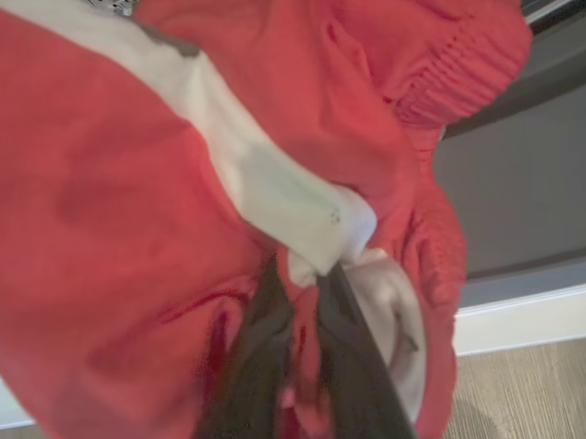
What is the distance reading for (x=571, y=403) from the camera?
1.382 feet

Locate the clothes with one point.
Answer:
(109, 205)

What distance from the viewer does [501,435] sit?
0.420m

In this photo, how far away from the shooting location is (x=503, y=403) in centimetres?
43.0

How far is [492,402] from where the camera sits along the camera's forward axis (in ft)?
1.415
